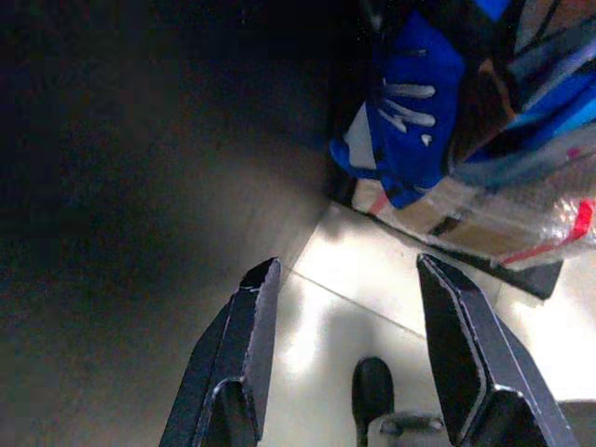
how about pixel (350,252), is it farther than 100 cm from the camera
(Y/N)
N

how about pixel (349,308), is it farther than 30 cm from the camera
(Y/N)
Y

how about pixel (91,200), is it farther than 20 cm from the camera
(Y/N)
N

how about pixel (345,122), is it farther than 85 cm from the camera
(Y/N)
N

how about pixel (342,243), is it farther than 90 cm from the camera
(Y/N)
N

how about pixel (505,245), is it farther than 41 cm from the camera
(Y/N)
Y

